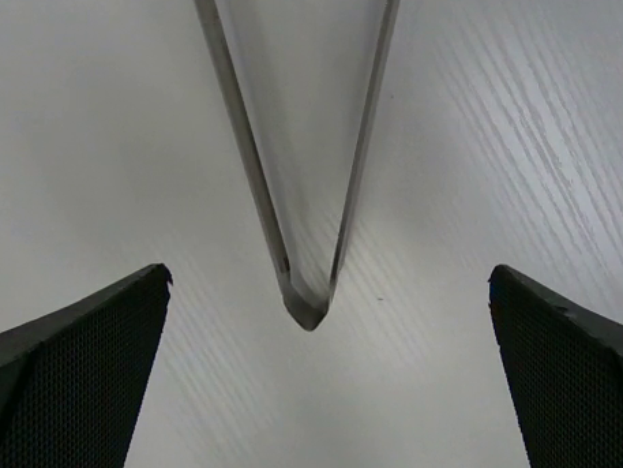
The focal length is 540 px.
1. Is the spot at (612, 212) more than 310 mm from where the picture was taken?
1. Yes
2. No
2.
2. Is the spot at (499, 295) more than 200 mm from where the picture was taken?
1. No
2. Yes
1.
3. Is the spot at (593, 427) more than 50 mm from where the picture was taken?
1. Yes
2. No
1.
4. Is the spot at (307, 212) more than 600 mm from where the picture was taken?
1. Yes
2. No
2.
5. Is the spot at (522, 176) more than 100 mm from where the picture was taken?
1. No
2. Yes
2.
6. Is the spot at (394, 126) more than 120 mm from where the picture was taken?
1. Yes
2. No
1.
